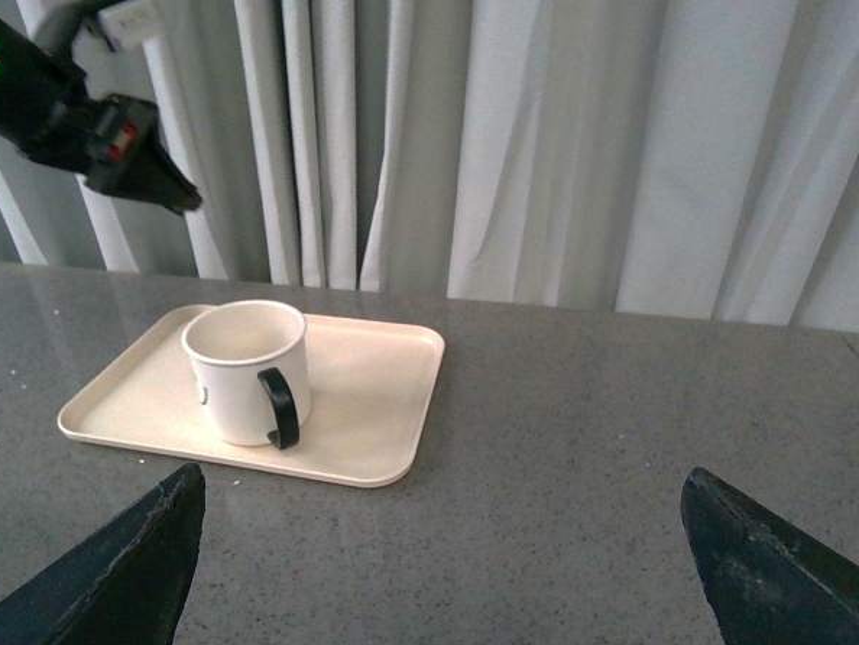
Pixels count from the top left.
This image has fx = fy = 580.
Prompt: For the next grasp on the mug near (243, 346), shift left or shift right?
a) left b) right
Response: a

Prompt: Tool tip moves 47 centimeters along its heading. Still short of the mug near (243, 346) afterwards?
a) Yes b) No
Response: b

Prompt: left shift needed to align gripper with the handle near (285, 437)?
a) Yes b) No
Response: a

Prompt: The handle near (285, 437): still ahead of the fingertips after they advance 20 centimeters in the direction they face?
a) No b) Yes
Response: b

